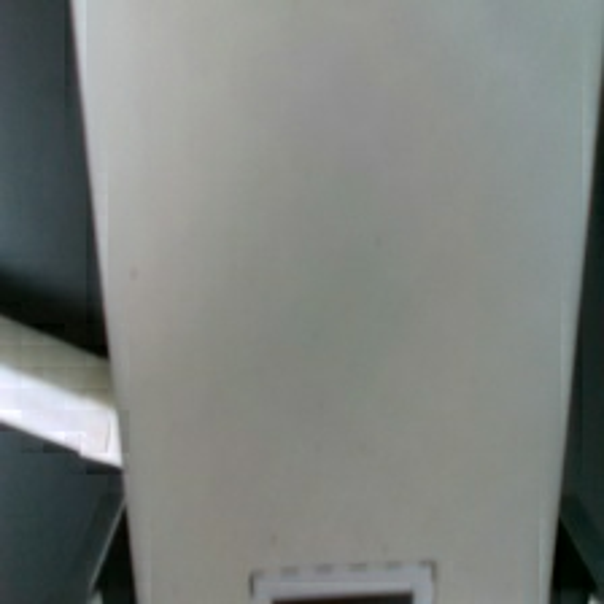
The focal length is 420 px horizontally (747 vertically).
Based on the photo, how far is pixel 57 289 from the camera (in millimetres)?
251

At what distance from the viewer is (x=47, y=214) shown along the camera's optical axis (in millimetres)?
242

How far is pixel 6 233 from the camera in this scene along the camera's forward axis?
24.1 centimetres

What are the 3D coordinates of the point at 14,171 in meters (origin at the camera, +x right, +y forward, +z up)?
(-0.160, 0.235, 0.039)

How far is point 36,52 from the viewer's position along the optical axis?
22.3 centimetres

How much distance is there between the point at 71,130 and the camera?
233 mm

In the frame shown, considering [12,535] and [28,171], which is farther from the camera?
[12,535]

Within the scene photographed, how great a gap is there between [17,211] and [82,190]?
3.7 centimetres

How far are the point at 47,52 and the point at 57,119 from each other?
20mm

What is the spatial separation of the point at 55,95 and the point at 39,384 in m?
0.091

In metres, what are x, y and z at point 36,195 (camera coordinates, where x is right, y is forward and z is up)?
(-0.151, 0.238, 0.032)

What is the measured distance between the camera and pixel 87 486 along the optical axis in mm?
277

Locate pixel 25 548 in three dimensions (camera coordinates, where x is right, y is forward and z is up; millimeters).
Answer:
(-187, 283, -94)

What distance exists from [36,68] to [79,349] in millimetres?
92

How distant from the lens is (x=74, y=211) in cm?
24.3

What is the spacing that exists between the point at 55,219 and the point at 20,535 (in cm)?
12.8

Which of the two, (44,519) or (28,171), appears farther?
(44,519)

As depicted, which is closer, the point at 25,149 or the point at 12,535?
the point at 25,149

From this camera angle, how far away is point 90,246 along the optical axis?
0.810 ft

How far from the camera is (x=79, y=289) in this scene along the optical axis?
25.1 centimetres

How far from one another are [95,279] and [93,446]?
58 millimetres
